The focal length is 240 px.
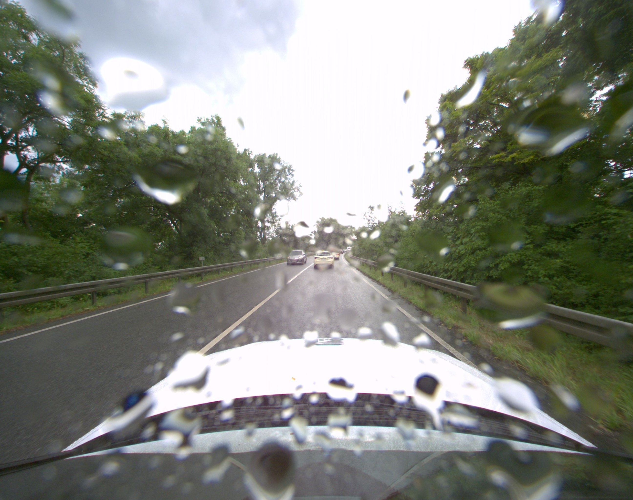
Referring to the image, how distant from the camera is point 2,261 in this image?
6.63 meters

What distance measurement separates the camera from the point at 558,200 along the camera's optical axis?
694 centimetres

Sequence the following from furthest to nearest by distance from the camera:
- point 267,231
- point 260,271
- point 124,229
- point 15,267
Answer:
point 267,231
point 260,271
point 124,229
point 15,267

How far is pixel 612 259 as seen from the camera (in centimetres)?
501

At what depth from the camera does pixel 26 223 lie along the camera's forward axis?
356 inches

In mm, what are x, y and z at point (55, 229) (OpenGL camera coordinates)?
(-11700, 848, -10439)

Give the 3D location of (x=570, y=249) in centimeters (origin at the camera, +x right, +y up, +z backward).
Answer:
(566, -2, -537)

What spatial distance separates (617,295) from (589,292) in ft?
1.11

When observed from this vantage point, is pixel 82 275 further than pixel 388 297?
Yes

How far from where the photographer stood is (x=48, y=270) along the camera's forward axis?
767 centimetres

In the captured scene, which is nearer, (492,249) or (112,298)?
(492,249)

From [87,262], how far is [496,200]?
14.0 meters

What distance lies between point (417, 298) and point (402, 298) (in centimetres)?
54

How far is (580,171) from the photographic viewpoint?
665 centimetres

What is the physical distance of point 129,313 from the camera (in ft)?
20.1

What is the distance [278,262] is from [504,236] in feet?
81.7

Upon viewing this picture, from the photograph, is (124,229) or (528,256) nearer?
(528,256)

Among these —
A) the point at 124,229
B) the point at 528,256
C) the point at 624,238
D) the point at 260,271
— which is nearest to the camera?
the point at 624,238

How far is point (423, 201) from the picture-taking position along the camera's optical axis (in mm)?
12429

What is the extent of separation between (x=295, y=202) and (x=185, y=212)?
3829 cm

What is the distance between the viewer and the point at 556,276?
519 cm

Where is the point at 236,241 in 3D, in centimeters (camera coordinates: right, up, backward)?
(-946, 76, -2661)

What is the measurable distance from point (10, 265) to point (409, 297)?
37.5 feet
